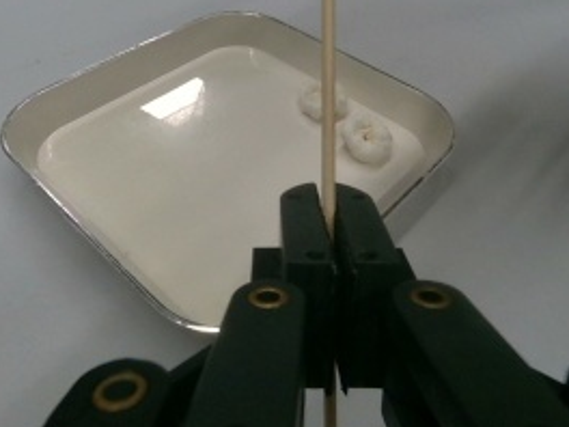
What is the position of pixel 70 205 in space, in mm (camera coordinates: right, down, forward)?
(-79, -3, 171)

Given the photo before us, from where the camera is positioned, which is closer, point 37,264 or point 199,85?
point 37,264

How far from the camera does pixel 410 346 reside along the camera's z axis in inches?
2.49

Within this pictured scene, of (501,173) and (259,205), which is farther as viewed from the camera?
(501,173)

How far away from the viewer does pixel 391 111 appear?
22.4 cm

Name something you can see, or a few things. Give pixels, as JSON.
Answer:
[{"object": "thin wooden skewer", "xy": [328, 67]}]

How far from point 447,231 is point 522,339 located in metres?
0.047

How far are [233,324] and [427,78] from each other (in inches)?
8.93

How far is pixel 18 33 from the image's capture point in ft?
0.869

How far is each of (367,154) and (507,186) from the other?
0.063m

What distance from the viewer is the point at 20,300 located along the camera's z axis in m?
0.159

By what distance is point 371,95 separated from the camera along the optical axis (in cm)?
22.8

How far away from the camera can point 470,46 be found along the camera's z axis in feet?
0.915

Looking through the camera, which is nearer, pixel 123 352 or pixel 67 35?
pixel 123 352

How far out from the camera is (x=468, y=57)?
0.271 meters

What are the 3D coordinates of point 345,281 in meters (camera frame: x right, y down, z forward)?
(0.010, 0.011, 0.080)

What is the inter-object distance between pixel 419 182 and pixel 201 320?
0.094 metres

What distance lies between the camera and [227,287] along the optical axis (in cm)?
16.5
